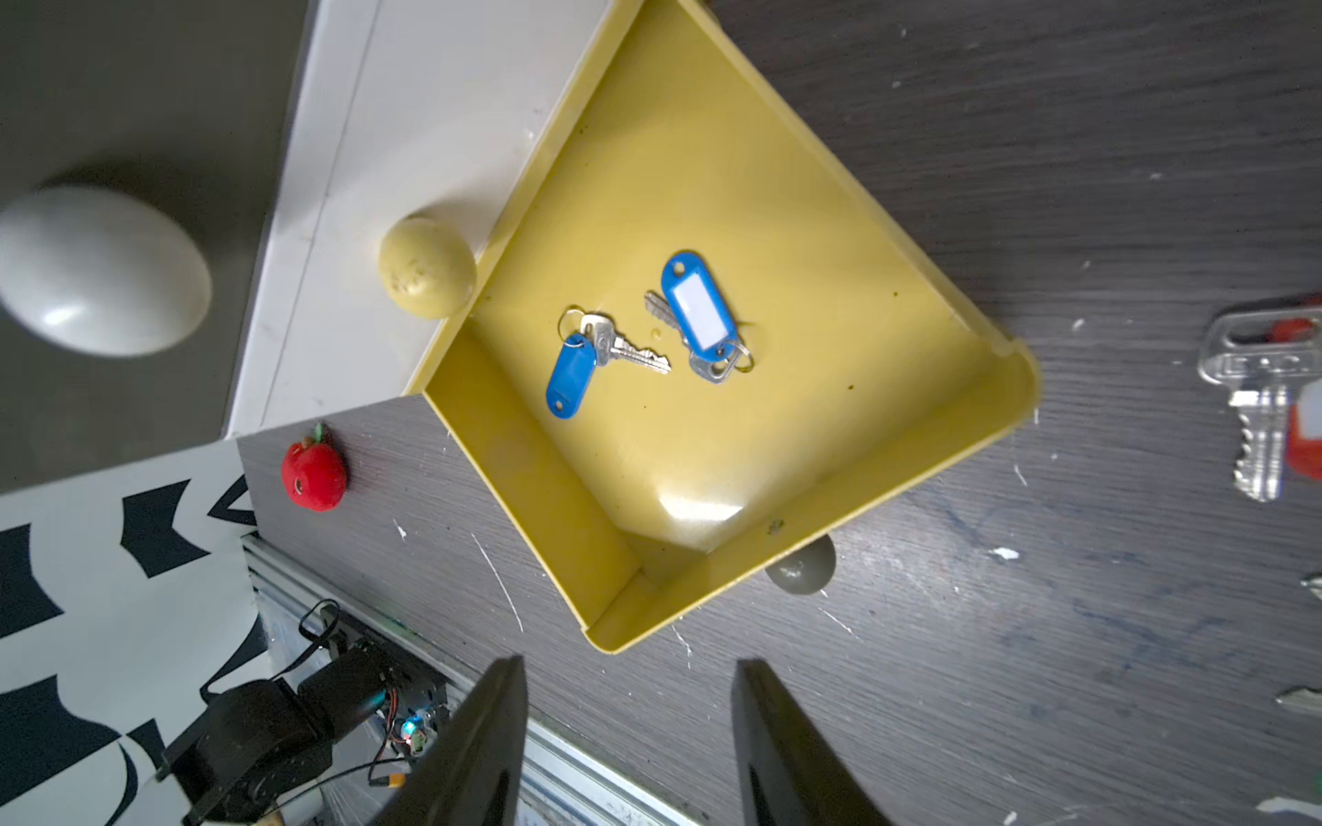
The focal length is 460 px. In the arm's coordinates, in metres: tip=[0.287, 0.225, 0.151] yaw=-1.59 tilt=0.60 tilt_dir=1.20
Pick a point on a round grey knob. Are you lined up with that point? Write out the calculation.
Round grey knob: pixel (805, 569)
Where the gripper would land if lowered straight down: (807, 464)
Gap right in the picture ~ 0.010 m
Gap up in the picture ~ -0.026 m
Picture right, in the arm's axes = (cos(yaw), sin(yaw)) = (cos(-1.59), sin(-1.59)) = (-0.019, -1.000)
Picture up, in the arm's axes = (-sin(yaw), cos(yaw)) = (1.000, -0.019)
Move = gap right * picture right + gap up * picture up = 0.010 * (-0.019, -1.000) + (-0.026) * (1.000, -0.019) = (-0.026, -0.010) m
Goal = tip + move = (0.287, 0.225) + (-0.026, -0.010) = (0.261, 0.215) m
Length of the move = sqrt((-0.026)**2 + (-0.010)**2) = 0.028 m
Lined up (within 0.02 m)? 0.028 >= 0.02, so no
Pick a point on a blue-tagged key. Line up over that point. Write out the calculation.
Blue-tagged key: pixel (575, 363)
Where the gripper would land if lowered straight down: (807, 464)
Gap right in the picture ~ -0.124 m
Gap up in the picture ~ 0.032 m
Picture right, in the arm's axes = (cos(yaw), sin(yaw)) = (cos(-1.59), sin(-1.59)) = (-0.019, -1.000)
Picture up, in the arm's axes = (-sin(yaw), cos(yaw)) = (1.000, -0.019)
Move = gap right * picture right + gap up * picture up = -0.124 * (-0.019, -1.000) + 0.032 * (1.000, -0.019) = (0.034, 0.123) m
Goal = tip + move = (0.287, 0.225) + (0.034, 0.123) = (0.321, 0.348) m
Length of the move = sqrt(0.034**2 + 0.123**2) = 0.128 m
Lined up to begin with (within 0.02 m)? 0.128 >= 0.02, so no
